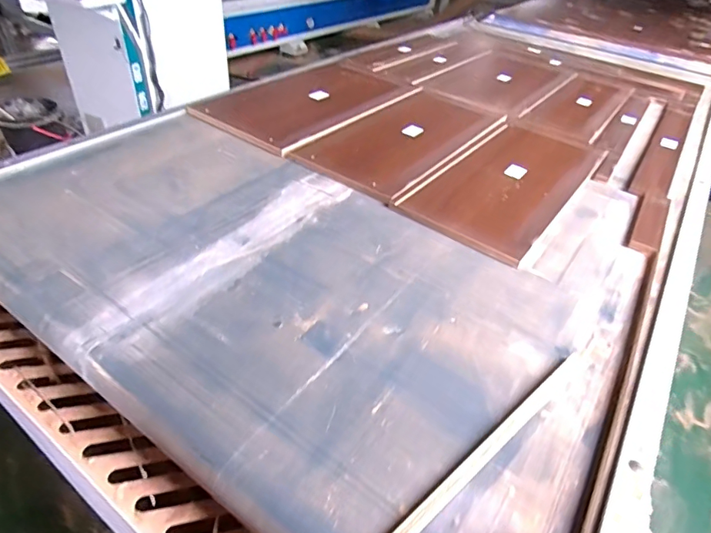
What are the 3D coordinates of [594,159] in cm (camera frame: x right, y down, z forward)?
(69.7, -31.3, 135.0)

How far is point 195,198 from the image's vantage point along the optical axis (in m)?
1.029

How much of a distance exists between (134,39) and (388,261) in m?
2.120

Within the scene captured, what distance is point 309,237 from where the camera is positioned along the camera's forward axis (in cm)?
96.3

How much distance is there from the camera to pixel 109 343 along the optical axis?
0.718 m

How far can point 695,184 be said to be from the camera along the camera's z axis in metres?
1.306

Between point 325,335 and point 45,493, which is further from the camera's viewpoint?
point 45,493

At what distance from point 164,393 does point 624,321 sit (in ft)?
2.610

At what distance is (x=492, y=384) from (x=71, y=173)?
1.013 m

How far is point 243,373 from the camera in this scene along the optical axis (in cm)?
69.5

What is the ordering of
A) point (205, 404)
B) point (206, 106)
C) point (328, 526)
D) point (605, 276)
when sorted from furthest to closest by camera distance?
point (206, 106), point (605, 276), point (205, 404), point (328, 526)

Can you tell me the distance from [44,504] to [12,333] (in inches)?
40.17

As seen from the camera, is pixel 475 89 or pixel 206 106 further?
pixel 475 89

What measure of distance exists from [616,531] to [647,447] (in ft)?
0.448

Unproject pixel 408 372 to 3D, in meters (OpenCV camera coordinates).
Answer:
(0.082, 0.165, 0.720)

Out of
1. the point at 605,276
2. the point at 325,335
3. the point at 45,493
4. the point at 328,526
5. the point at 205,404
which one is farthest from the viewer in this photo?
the point at 45,493

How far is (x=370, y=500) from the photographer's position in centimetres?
56.8

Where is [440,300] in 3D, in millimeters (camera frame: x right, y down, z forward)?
(155, 62, 844)

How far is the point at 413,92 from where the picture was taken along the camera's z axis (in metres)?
1.671

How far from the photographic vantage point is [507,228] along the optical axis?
1.031 m

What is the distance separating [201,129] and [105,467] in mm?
898

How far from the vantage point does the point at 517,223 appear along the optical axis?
1.051 metres
